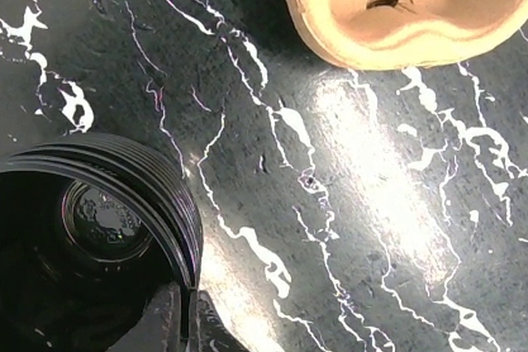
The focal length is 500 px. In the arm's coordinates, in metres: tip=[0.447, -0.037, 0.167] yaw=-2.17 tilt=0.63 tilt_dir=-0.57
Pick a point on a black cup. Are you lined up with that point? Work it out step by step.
Black cup: at (34, 260)
Going straight down, the gripper lands at: (189, 299)
Error right in the image: about -0.070 m
Error up in the image: about -0.008 m, after correcting for the viewing angle (in raw pixels, the point is above the landing spot)
Image right, in the arm's axes = (cos(yaw), sin(yaw)) = (cos(-2.17), sin(-2.17)) = (-0.564, -0.826)
Image up, in the arm's axes = (-sin(yaw), cos(yaw)) = (0.826, -0.564)
Move = error right * image right + error up * image up = -0.070 * (-0.564, -0.826) + (-0.008) * (0.826, -0.564) = (0.033, 0.062) m
New position = tip + move = (0.447, -0.037) + (0.033, 0.062) = (0.480, 0.025) m
Distance to move = sqrt(0.033^2 + 0.062^2) = 0.070 m
Lined up (within 0.02 m)? 0.070 >= 0.02, so no
